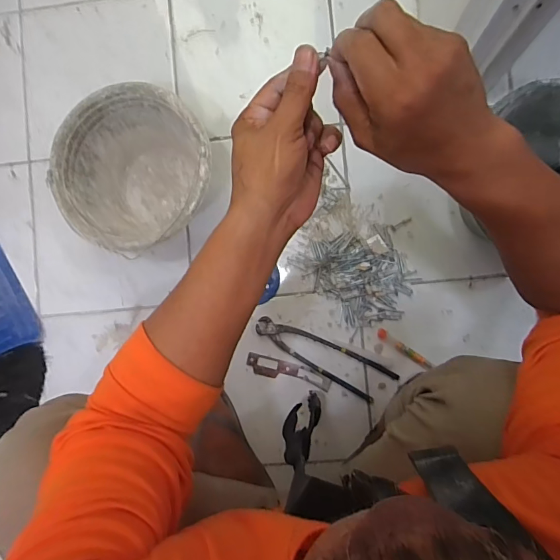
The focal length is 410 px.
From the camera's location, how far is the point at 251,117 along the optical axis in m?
0.33

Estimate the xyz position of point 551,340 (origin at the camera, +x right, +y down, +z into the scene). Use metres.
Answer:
(0.216, 0.048, 0.327)

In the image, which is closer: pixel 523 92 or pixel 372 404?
pixel 523 92

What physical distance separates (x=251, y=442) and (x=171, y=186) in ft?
1.59

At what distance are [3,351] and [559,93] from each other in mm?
983

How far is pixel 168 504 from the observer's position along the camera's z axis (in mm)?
309

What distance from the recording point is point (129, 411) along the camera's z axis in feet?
1.12

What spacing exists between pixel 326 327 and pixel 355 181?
26.6 cm

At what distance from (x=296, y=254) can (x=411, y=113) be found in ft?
1.57

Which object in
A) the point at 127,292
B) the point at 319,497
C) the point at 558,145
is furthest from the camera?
the point at 127,292

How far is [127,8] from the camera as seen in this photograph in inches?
30.39

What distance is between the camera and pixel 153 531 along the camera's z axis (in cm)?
27.9

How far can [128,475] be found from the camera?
0.951 feet

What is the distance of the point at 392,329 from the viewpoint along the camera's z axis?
0.72 m

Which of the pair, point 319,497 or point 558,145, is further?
point 558,145

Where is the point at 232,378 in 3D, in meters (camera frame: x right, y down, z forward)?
(-0.086, 0.177, 0.739)

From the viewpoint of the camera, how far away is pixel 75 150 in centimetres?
64.6

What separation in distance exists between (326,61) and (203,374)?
0.27 m

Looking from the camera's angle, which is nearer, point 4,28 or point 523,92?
point 523,92

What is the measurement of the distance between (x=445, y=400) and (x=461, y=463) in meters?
0.08

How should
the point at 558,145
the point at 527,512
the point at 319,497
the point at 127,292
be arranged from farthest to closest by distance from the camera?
the point at 127,292 > the point at 558,145 > the point at 319,497 > the point at 527,512

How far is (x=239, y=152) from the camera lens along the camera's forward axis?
313 millimetres

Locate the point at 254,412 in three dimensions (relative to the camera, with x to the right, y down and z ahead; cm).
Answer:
(-4.6, 23.7, 73.3)
